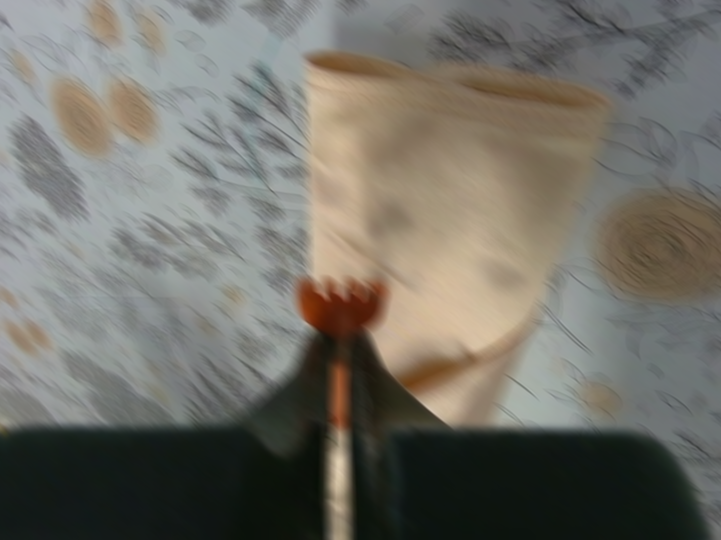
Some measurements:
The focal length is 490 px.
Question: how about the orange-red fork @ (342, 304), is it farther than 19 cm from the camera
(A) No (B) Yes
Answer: A

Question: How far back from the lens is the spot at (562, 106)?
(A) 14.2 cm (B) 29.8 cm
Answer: A

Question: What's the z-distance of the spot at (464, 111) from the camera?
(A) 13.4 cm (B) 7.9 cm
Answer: A

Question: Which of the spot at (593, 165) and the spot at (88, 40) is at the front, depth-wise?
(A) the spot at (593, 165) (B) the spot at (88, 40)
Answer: A

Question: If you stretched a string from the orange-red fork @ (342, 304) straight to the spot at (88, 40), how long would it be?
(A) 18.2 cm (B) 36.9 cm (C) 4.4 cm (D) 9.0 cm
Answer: A

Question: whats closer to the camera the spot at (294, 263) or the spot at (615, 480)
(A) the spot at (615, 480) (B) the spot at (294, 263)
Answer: A

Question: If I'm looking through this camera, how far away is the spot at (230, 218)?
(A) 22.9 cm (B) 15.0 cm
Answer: A

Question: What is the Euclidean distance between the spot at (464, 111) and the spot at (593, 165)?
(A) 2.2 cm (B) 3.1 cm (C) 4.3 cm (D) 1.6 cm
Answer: C

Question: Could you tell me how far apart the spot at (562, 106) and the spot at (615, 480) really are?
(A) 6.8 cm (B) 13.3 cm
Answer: B

